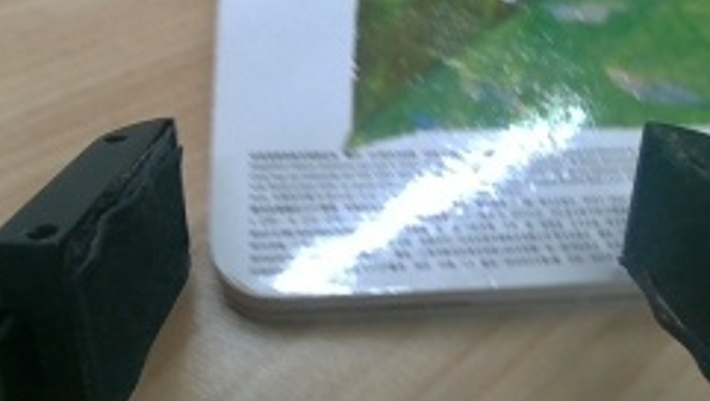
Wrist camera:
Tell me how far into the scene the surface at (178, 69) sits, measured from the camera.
5.1 inches

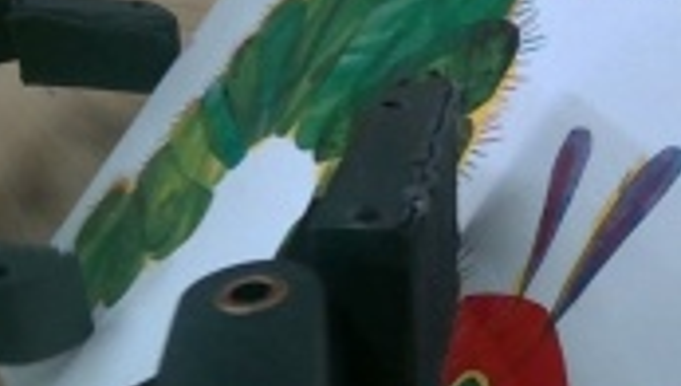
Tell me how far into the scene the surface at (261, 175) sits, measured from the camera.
6.5 inches

